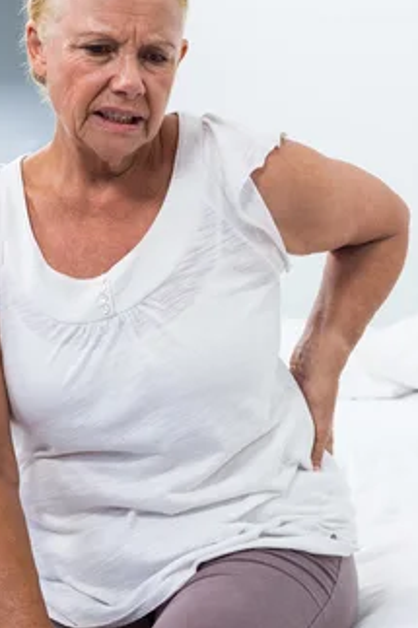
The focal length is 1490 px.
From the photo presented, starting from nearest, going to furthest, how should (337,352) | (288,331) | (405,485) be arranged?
(337,352) → (405,485) → (288,331)

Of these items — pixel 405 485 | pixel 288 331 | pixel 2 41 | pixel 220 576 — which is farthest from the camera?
pixel 2 41

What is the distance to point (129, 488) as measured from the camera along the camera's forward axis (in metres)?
1.38

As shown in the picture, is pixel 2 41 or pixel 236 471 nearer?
pixel 236 471

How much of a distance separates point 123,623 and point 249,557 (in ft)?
0.45

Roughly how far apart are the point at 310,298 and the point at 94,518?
2.07 m

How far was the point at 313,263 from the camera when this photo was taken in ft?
11.2

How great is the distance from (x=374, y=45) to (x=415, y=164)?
0.28 metres

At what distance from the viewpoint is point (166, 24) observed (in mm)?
1419

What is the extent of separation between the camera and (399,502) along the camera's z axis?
1937 millimetres

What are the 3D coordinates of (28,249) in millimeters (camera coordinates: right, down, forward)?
(-173, -61, 1432)

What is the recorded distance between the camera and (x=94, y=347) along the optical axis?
1379 millimetres

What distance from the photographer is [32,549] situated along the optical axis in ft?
4.70

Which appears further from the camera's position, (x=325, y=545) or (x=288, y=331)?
(x=288, y=331)

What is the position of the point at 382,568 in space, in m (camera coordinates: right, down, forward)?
(0.19, 0.27, 1.60)

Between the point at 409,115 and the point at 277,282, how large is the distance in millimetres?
1855

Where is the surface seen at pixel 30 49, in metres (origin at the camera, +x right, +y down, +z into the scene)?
(-0.18, -0.26, 1.48)

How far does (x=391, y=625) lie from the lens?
138 cm

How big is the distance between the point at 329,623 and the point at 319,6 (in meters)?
2.23

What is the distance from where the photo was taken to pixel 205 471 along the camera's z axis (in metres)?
1.38

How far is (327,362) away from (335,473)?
0.52 feet

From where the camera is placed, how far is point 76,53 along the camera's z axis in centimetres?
141

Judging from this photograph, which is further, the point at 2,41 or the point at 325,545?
the point at 2,41
